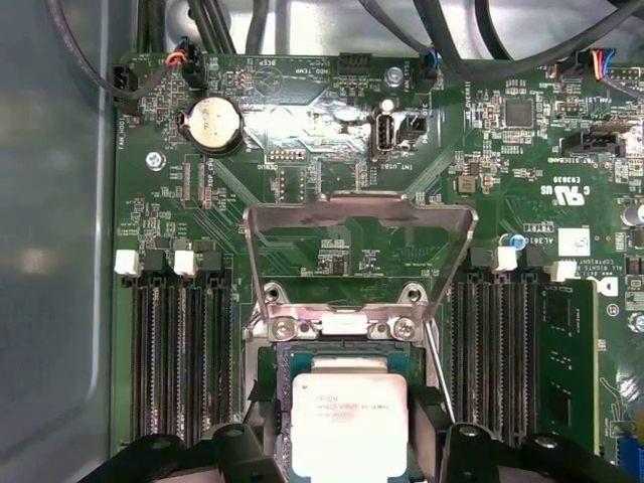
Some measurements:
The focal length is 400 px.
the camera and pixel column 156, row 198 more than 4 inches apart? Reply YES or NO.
YES
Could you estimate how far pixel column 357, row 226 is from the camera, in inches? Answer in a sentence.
Pixel column 357, row 226 appears at a camera distance of 6.3 inches.
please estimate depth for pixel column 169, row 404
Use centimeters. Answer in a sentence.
Pixel column 169, row 404 appears at a camera distance of 15.4 centimeters.
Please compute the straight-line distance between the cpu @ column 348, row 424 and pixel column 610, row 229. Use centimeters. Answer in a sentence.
The distance of the cpu @ column 348, row 424 from pixel column 610, row 229 is about 13.2 centimeters.
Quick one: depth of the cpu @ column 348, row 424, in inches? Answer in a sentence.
The cpu @ column 348, row 424 lies at roughly 5.7 inches from the camera.
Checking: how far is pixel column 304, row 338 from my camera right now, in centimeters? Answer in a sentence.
From the viewpoint of this photo, pixel column 304, row 338 is 15.5 centimeters away.
